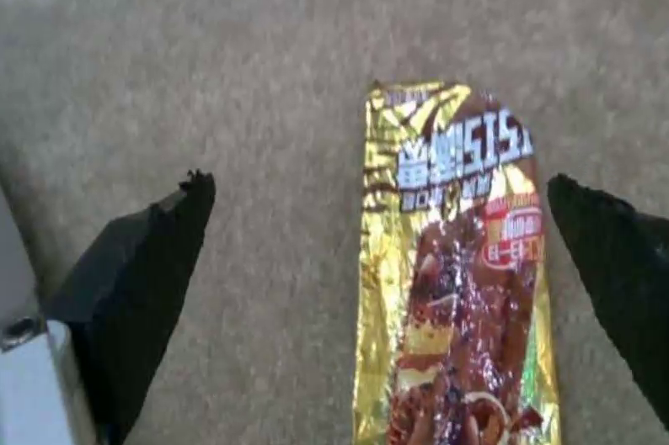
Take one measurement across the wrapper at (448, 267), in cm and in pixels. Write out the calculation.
True size ≈ 7.1 cm
Edges: (359, 267), (545, 267)
Size in pixels = 545 − 359 = 186 px
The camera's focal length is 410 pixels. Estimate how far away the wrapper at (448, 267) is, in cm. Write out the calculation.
Distance = focal length × true size / size in pixels = 410 × 7.1 / 186 = 15.7 cm
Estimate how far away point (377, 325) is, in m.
0.159
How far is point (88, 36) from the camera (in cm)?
26.4
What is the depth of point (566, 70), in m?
0.187
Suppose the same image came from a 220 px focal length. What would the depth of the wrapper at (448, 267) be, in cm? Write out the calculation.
Distance = focal length × true size / size in pixels = 220 × 7.1 / 186 = 8.4 cm
